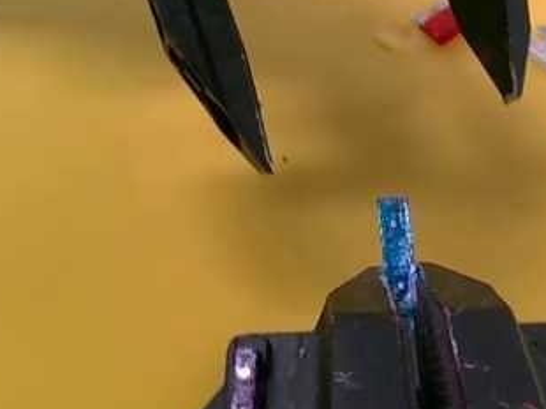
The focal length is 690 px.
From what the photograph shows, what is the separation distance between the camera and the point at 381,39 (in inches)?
10.24

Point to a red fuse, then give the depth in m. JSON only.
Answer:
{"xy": [439, 27], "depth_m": 0.255}

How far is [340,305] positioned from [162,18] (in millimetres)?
123

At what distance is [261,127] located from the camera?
186 mm

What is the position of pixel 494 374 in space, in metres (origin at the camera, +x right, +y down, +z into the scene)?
(0.022, 0.017, 0.066)

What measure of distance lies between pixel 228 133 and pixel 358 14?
107mm

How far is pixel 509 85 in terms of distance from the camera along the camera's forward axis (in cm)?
19.1

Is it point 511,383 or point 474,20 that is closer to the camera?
point 511,383

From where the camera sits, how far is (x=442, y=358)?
0.232ft

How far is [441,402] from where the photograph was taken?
0.068 metres

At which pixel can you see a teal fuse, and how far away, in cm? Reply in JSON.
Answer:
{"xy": [391, 240], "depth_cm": 10.2}

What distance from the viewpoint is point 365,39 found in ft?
0.856

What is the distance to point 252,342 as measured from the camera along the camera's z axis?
171mm

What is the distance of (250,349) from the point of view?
0.168m

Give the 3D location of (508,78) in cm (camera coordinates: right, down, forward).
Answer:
(6.7, -3.6, 19.1)

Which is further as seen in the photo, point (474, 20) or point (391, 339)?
point (474, 20)

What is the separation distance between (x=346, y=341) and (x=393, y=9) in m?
0.220
